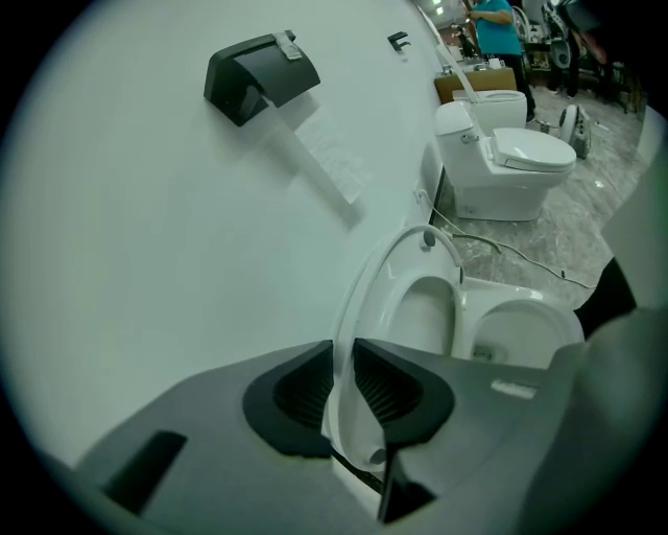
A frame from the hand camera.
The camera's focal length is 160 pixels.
Give me the range from the camera to point 249,245.
(A) 125mm (B) 583mm (C) 1258mm (D) 270mm
Answer: D
Could you tell me how far apart point 261,135 and point 341,213 really are?
(A) 26mm (B) 121mm (C) 56mm (D) 261mm
Answer: D
how much behind point 261,135 is point 341,213
(A) 84mm (B) 177mm (C) 40mm (D) 19mm
Answer: B
If I'm looking through this camera, how far away is point 278,268?
(A) 178mm (B) 317mm
Answer: B
How far away does point 458,233 sit from the point where this was shot?
(A) 823mm (B) 435mm (C) 121mm (D) 229mm
Answer: A
What distance is point 262,294 from the camera at?
(A) 161mm (B) 303mm
Answer: B
What's the depth of point 436,140 in this frame?
(A) 509mm (B) 243mm
Answer: A
If you measured straight from point 278,268 to point 249,245 with a ruler, what would you get?
(A) 75mm (B) 36mm (C) 18mm
Answer: A
